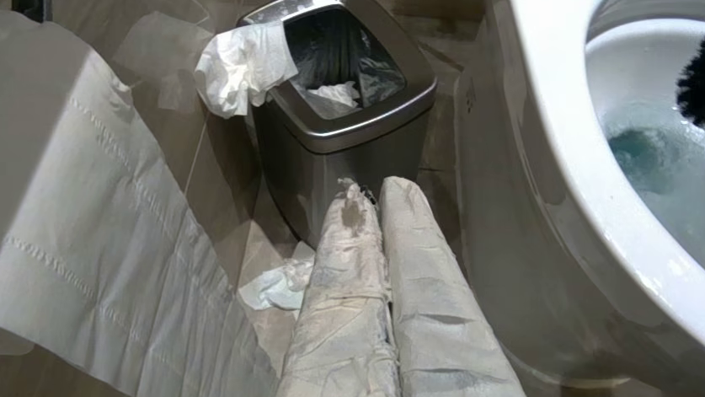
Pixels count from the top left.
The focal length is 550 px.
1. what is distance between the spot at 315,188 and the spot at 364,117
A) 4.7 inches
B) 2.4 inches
A
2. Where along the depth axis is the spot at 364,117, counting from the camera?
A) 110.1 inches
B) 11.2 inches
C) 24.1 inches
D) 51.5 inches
C
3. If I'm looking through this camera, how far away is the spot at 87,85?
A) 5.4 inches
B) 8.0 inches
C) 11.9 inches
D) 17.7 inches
B
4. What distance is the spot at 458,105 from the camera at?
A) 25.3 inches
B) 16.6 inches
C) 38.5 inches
C
